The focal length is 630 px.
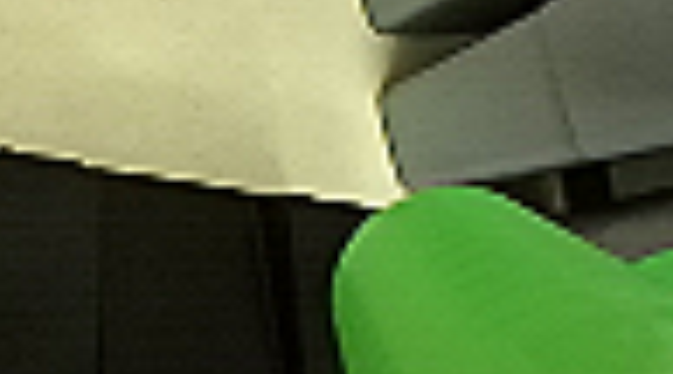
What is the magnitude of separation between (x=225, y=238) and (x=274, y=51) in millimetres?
506

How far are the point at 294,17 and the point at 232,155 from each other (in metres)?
0.29

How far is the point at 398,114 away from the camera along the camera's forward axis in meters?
1.13

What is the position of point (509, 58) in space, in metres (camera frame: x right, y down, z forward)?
(0.251, -0.189, 0.961)

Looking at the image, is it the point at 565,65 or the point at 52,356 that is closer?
the point at 52,356

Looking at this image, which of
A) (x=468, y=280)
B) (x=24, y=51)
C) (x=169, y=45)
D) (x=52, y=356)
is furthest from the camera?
(x=169, y=45)

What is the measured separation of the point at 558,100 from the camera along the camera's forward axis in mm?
910

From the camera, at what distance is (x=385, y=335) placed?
0.15m

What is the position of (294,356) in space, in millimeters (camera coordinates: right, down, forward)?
(-39, 158, 584)

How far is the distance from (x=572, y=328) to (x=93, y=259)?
1.379 ft

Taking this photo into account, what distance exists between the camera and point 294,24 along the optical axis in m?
1.07

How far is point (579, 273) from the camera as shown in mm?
143

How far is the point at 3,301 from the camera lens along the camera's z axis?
1.400 feet

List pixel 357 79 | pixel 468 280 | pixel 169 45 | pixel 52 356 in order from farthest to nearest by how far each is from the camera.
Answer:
1. pixel 357 79
2. pixel 169 45
3. pixel 52 356
4. pixel 468 280

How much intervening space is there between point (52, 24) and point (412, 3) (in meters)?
0.58

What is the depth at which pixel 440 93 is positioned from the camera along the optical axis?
1.04m

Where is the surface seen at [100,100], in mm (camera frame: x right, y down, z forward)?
(-324, -120, 836)

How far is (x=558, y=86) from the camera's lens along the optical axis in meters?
0.91

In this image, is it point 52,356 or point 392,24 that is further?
point 392,24

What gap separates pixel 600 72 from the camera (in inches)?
34.29

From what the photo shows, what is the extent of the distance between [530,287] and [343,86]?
998 millimetres

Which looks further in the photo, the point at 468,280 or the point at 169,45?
the point at 169,45

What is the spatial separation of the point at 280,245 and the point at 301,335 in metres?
0.09
